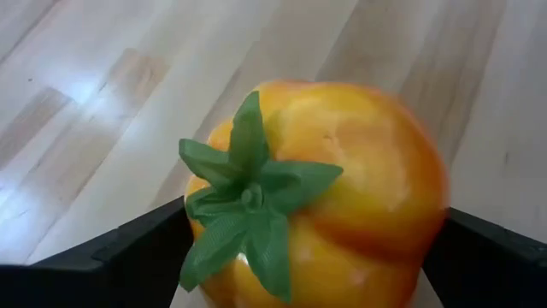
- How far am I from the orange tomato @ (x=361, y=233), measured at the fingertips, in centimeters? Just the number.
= 4.6
